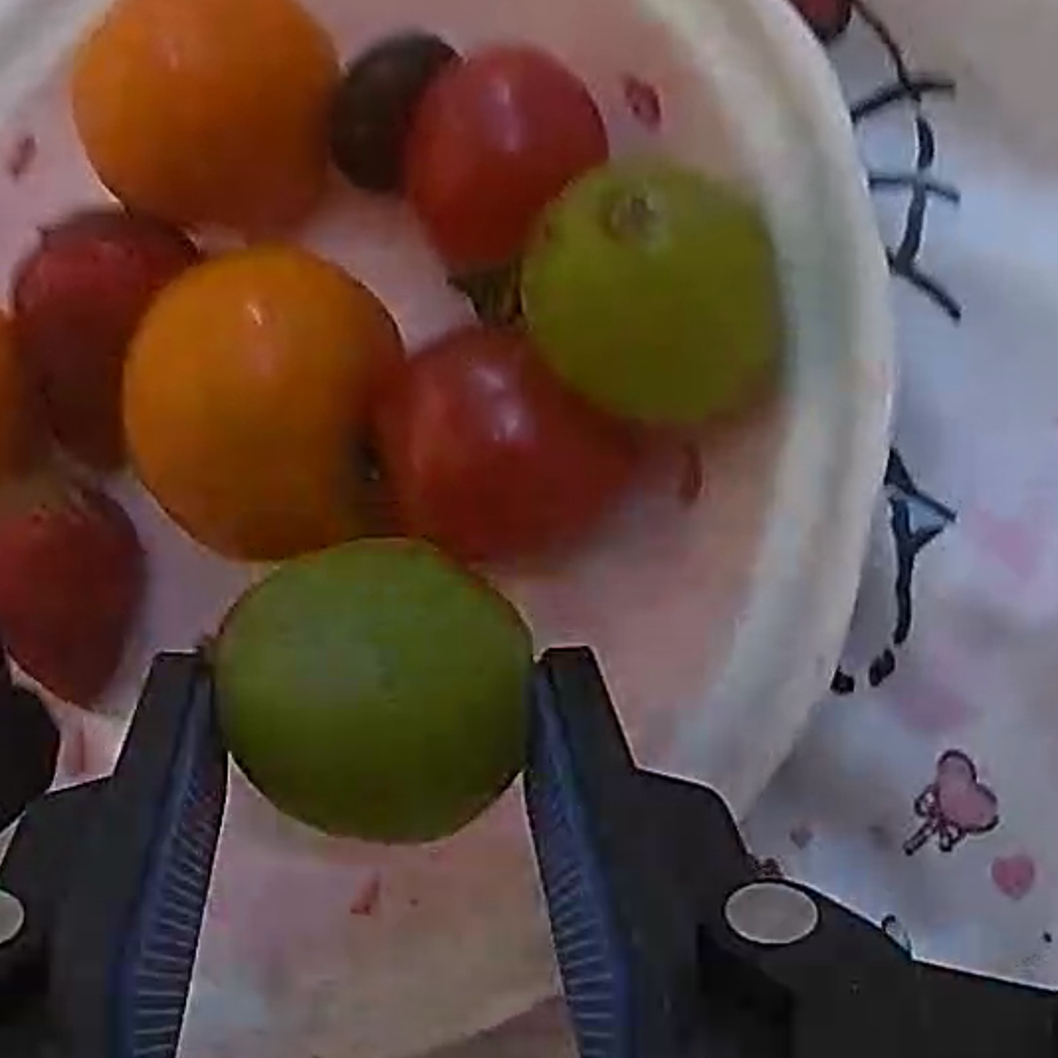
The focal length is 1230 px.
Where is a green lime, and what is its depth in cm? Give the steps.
Position in the image: (373, 688)
Opposite edges: (220, 691), (526, 691)
Span in the image = 526 - 220 = 306 px
Real span ≈ 3.0 cm
Distance = focal length · real span / span in the image = 1230 · 3.0 / 306 = 12.1 cm
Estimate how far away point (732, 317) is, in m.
0.135
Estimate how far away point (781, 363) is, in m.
0.142
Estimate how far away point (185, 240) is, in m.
0.200
